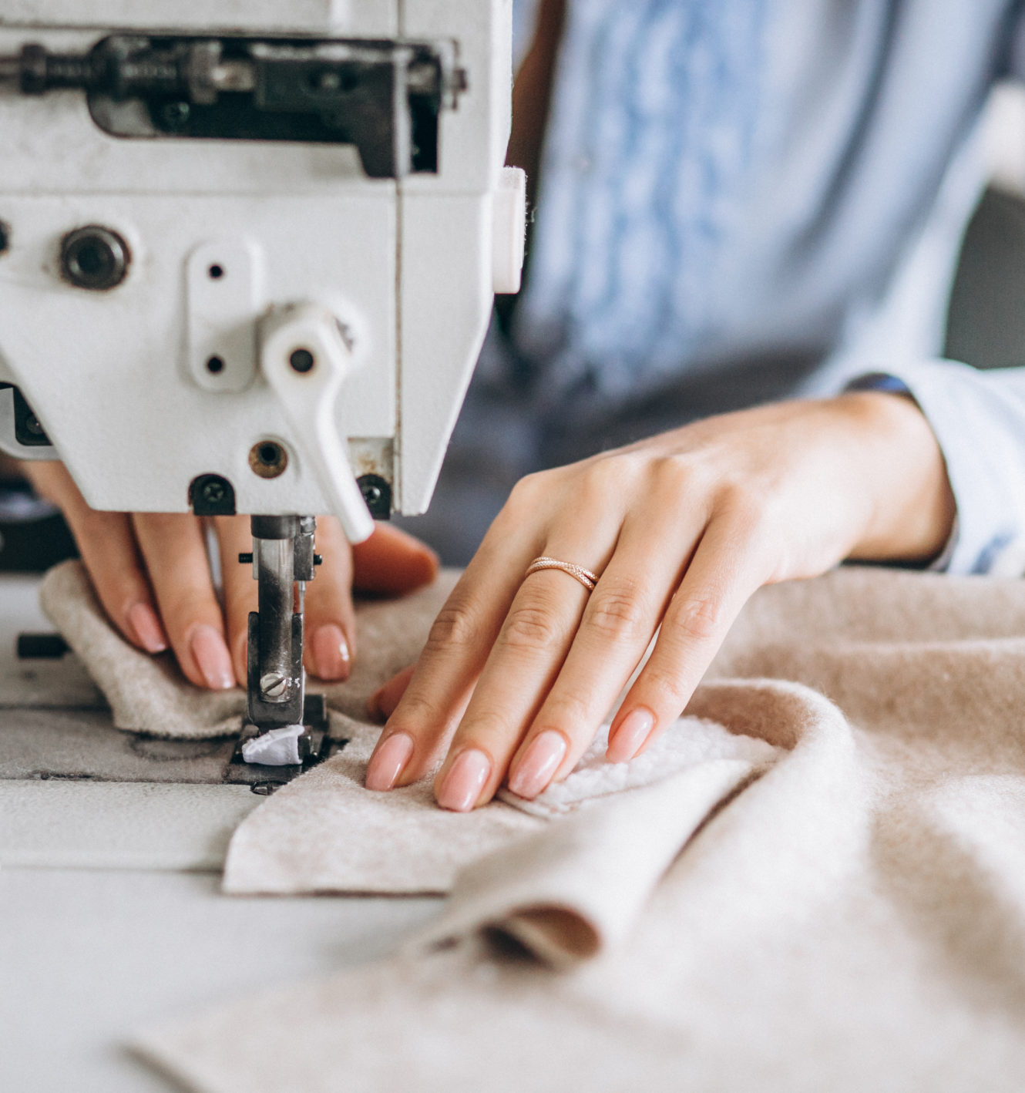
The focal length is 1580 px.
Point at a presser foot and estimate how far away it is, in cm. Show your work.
Position in the image: (306, 750)
Edge pixels: (230, 784), (327, 726)
Apparent size = √((327 − 230)² + (784 − 726)²) = 113 px
Physical size ≈ 2.9 cm
Depth = focal length × physical size ÷ apparent size = 1580 × 2.9 ÷ 113 = 40.5 cm
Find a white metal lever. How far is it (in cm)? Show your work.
Position in the image: (313, 400)
Edge pixels: (289, 304), (354, 543)
Apparent size = √((354 − 289)² + (543 − 304)²) = 248 px
Physical size ≈ 5.8 cm
Depth = focal length × physical size ÷ apparent size = 1580 × 5.8 ÷ 248 = 37.0 cm
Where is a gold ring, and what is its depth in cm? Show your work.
Position in the image: (564, 569)
Edge pixels: (530, 563), (596, 580)
Apparent size = √((596 − 530)² + (580 − 563)²) = 68 px
Physical size ≈ 1.9 cm
Depth = focal length × physical size ÷ apparent size = 1580 × 1.9 ÷ 68 = 44.1 cm
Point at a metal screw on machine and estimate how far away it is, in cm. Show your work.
Position in the image: (94, 258)
Edge pixels: (62, 250), (127, 267)
Apparent size = √((127 − 62)² + (267 − 250)²) = 67 px
Physical size ≈ 1.6 cm
Depth = focal length × physical size ÷ apparent size = 1580 × 1.6 ÷ 67 = 37.7 cm
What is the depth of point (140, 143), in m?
0.37
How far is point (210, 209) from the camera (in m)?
0.37
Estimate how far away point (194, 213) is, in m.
0.37
